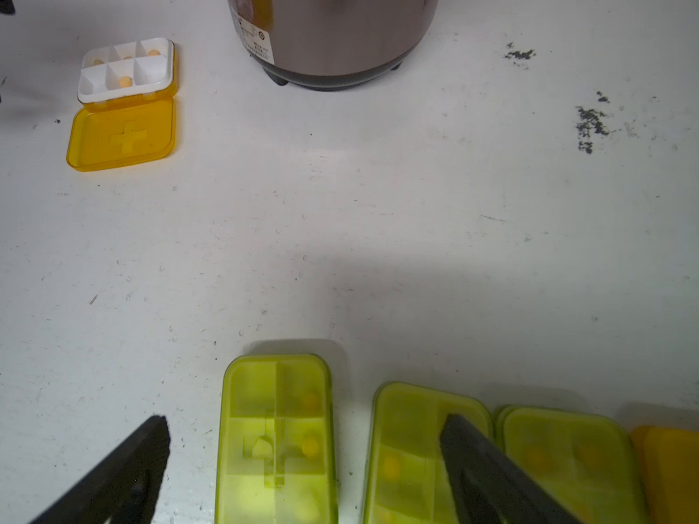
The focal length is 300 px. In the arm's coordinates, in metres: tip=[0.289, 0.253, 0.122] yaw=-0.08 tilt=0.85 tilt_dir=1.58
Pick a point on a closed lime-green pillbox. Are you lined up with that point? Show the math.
Closed lime-green pillbox: pixel (277, 439)
Spot straight below the gripper: (322, 410)
Gap right in the image ~ -0.028 m
Gap up in the image ~ -0.014 m
Image right, in the arm's axes = (cos(yaw), sin(yaw)) = (cos(-0.08), sin(-0.08)) = (0.997, -0.080)
Image up, in the arm's axes = (-sin(yaw), cos(yaw)) = (0.080, 0.997)
Move = gap right * image right + gap up * image up = -0.028 * (0.997, -0.080) + (-0.014) * (0.080, 0.997) = (-0.029, -0.012) m
Target = tip + move = (0.289, 0.253) + (-0.029, -0.012) = (0.260, 0.241) m
Length of the move = sqrt((-0.029)**2 + (-0.012)**2) = 0.031 m
Lined up (within 0.02 m)? 0.031 >= 0.02, so no
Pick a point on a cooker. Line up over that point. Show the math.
Cooker: pixel (333, 41)
Spot straight below the gripper: (322, 410)
Gap right in the image ~ 0.014 m
Gap up in the image ~ 0.234 m
Image right, in the arm's axes = (cos(yaw), sin(yaw)) = (cos(-0.08), sin(-0.08)) = (0.997, -0.080)
Image up, in the arm's axes = (-sin(yaw), cos(yaw)) = (0.080, 0.997)
Move = gap right * image right + gap up * image up = 0.014 * (0.997, -0.080) + 0.234 * (0.080, 0.997) = (0.033, 0.232) m
Target = tip + move = (0.289, 0.253) + (0.033, 0.232) = (0.322, 0.485) m
Length of the move = sqrt(0.033**2 + 0.232**2) = 0.234 m
Lined up before the move (within 0.02 m)? 0.234 >= 0.02, so no
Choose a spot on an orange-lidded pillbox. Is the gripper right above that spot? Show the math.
Orange-lidded pillbox: pixel (125, 106)
Spot straight below the gripper: (322, 410)
Gap right in the image ~ -0.192 m
Gap up in the image ~ 0.253 m
Image right, in the arm's axes = (cos(yaw), sin(yaw)) = (cos(-0.08), sin(-0.08)) = (0.997, -0.080)
Image up, in the arm's axes = (-sin(yaw), cos(yaw)) = (0.080, 0.997)
Move = gap right * image right + gap up * image up = -0.192 * (0.997, -0.080) + 0.253 * (0.080, 0.997) = (-0.171, 0.268) m
Target = tip + move = (0.289, 0.253) + (-0.171, 0.268) = (0.118, 0.521) m
Length of the move = sqrt((-0.171)**2 + 0.268**2) = 0.318 m
Lined up (within 0.02 m)? 0.318 >= 0.02, so no
